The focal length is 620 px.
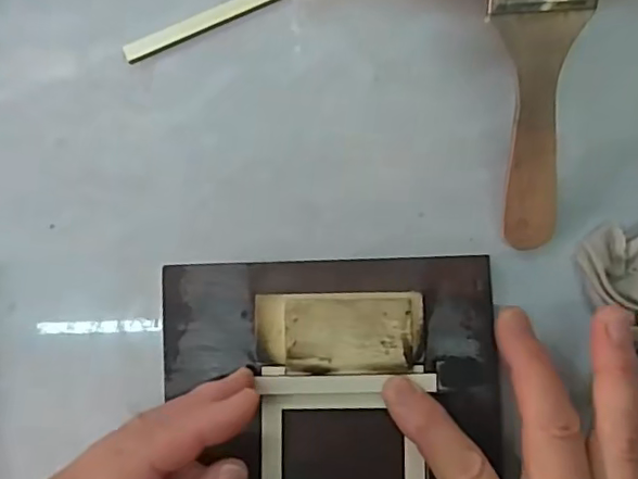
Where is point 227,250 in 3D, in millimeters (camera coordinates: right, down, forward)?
(-41, 5, 280)

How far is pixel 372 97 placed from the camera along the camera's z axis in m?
0.292

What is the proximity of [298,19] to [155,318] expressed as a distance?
0.153 meters

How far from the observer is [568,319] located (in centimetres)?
28.4

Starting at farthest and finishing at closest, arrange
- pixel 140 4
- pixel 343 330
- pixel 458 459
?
pixel 140 4 → pixel 343 330 → pixel 458 459

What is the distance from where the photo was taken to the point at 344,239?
0.930 feet

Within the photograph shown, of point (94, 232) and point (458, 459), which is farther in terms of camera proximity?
point (94, 232)

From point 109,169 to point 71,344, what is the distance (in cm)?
8.2

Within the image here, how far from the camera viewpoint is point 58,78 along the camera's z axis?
11.68 inches

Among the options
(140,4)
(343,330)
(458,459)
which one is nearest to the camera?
(458,459)

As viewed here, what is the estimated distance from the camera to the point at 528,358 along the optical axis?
0.251m

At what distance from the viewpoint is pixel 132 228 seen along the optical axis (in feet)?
0.929

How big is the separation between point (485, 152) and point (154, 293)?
0.166 metres

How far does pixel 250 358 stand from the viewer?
271 millimetres

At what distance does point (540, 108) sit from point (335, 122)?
0.092 metres

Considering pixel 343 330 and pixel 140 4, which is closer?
pixel 343 330

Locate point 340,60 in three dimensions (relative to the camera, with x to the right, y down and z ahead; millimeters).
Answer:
(10, -84, 292)

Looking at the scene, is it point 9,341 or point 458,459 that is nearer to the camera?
point 458,459

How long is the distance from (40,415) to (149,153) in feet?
0.422

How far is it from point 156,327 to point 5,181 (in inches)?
3.94

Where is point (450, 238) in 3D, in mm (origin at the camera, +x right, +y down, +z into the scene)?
(62, 0, 286)

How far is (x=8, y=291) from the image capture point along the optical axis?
0.932 feet

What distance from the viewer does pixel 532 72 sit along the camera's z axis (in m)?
0.246
